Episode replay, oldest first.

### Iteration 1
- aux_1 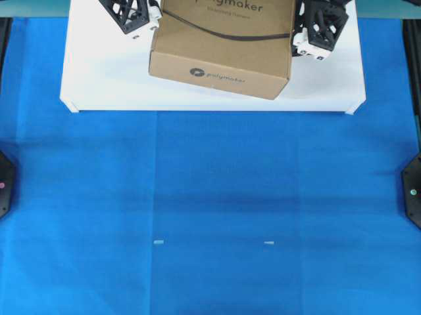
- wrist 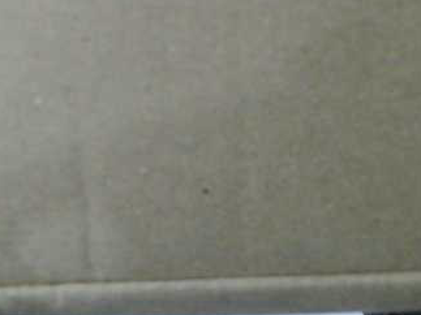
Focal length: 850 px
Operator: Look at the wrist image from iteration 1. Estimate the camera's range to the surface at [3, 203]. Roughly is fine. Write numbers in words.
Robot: four inches

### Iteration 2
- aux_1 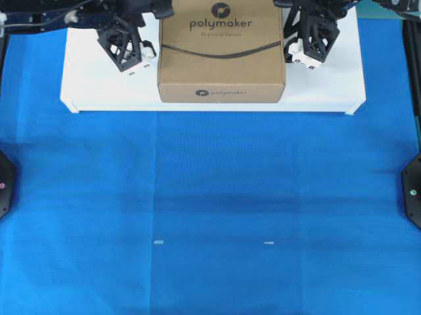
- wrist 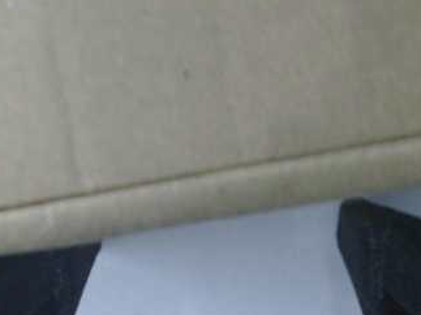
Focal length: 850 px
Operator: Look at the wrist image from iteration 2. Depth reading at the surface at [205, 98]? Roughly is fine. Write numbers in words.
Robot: three inches
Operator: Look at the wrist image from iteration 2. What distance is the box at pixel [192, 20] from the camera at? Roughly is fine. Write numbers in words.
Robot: three inches
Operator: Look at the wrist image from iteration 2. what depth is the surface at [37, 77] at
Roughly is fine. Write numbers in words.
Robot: three inches
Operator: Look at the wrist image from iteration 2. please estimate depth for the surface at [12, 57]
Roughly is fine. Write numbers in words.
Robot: three inches
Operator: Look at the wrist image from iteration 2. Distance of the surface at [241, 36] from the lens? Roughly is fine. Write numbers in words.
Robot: three inches
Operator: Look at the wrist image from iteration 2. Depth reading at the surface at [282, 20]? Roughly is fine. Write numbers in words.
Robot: three inches
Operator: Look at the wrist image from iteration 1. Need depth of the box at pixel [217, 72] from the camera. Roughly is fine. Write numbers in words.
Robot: four inches
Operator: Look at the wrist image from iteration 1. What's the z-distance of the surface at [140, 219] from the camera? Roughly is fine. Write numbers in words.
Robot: four inches
